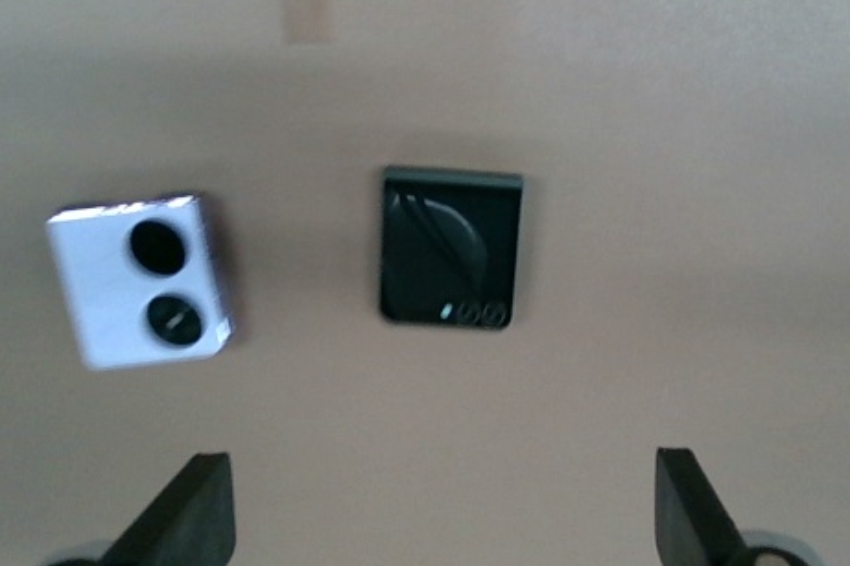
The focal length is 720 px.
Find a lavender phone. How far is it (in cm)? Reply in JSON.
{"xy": [142, 279], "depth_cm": 36.7}
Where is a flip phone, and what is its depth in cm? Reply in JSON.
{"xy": [452, 247], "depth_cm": 37.4}
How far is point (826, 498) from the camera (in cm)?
42.7
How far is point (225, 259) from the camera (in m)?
0.38
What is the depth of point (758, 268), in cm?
39.2
